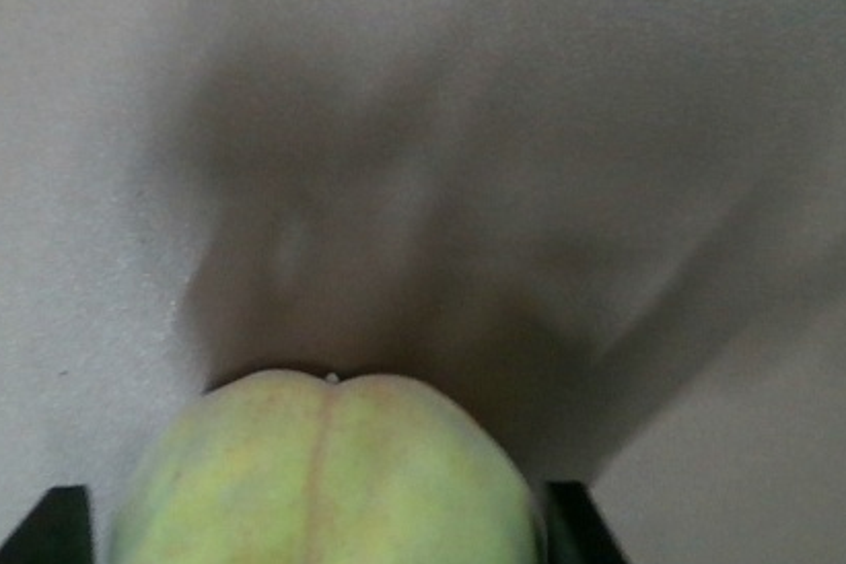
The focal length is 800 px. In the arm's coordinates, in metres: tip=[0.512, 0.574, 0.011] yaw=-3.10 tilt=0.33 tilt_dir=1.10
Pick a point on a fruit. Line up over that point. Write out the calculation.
Fruit: pixel (328, 542)
Where the gripper would land: (328, 469)
Offset right in the image ≈ 0.010 m
Offset up in the image ≈ 0.026 m (measured in the arm's xy plane; from this camera angle, the point appears below the landing spot)
Image right, in the arm's axes = (cos(yaw), sin(yaw)) = (cos(-3.10), sin(-3.10)) = (-0.999, -0.042)
Image up, in the arm's axes = (-sin(yaw), cos(yaw)) = (0.042, -0.999)
Move = offset right × image right + offset up × image up = 0.010 × (-0.999, -0.042) + 0.026 × (0.042, -0.999) = (-0.009, -0.026) m
Goal = tip + move = (0.512, 0.574) + (-0.009, -0.026) = (0.503, 0.548) m
Length of the move = √((-0.009)² + (-0.026)²) = 0.028 m
Lined up before moving (within 0.02 m)? 0.028 ≥ 0.02, so no
